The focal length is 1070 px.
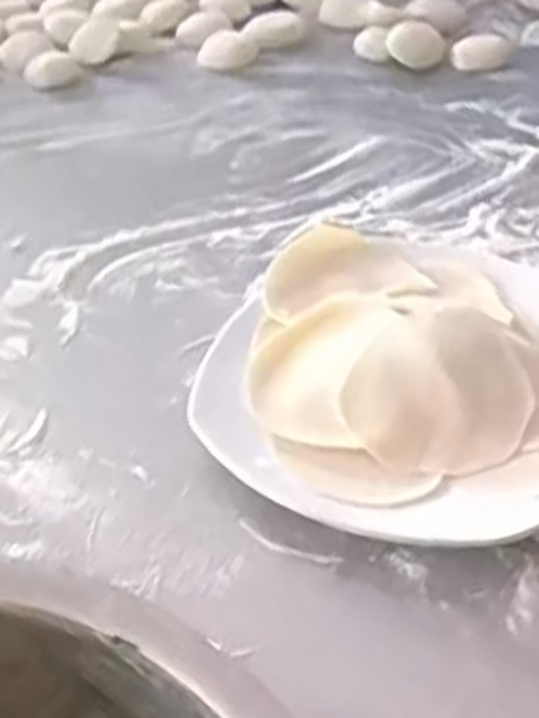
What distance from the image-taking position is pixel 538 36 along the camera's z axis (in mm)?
754

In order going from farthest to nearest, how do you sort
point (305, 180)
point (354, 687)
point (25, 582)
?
point (305, 180), point (354, 687), point (25, 582)

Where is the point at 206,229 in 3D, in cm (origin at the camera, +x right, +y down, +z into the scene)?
(-3.5, -7.0, 60.1)

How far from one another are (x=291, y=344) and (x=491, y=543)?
0.13 meters

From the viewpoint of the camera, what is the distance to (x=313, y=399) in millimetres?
460

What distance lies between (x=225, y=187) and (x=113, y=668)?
1.244ft

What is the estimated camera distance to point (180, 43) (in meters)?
0.77

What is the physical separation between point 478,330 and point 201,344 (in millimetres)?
132

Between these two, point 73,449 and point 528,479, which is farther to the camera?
point 73,449

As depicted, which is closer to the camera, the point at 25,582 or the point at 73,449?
the point at 25,582

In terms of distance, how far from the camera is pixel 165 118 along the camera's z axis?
69.8 centimetres

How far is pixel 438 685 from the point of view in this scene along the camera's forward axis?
0.39 meters

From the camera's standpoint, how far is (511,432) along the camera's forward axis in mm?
443

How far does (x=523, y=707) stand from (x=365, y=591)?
73 mm

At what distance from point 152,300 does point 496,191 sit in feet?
0.66

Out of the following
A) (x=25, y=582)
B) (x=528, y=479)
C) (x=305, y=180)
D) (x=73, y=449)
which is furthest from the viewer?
(x=305, y=180)

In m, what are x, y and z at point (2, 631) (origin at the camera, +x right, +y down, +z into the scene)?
(-0.081, 0.082, 0.313)

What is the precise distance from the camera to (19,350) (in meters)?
0.53

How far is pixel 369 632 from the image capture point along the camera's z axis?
401mm

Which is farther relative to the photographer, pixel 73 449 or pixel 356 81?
pixel 356 81

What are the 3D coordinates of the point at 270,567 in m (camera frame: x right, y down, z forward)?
(0.000, 0.083, 0.419)

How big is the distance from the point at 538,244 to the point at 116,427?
0.24 m

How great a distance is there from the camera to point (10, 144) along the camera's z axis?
2.260 ft
